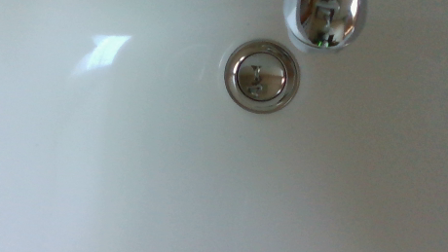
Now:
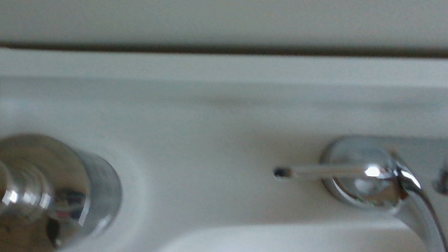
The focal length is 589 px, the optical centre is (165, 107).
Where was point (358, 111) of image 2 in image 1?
out of view
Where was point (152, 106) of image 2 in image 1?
out of view
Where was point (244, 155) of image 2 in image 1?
out of view
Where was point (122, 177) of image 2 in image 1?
out of view
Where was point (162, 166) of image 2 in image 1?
out of view
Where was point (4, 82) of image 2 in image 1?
out of view
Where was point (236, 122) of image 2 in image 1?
out of view
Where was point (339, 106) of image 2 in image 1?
out of view
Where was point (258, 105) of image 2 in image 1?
out of view
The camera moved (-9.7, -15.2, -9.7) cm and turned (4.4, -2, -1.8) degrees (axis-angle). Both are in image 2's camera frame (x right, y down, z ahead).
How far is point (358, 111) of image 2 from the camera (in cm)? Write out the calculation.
In image 1: out of view, so can't triangulate
Depth by eye ≈ 41.4 cm
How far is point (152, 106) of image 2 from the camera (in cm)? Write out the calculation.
In image 1: out of view, so can't triangulate
Depth by eye ≈ 41.8 cm
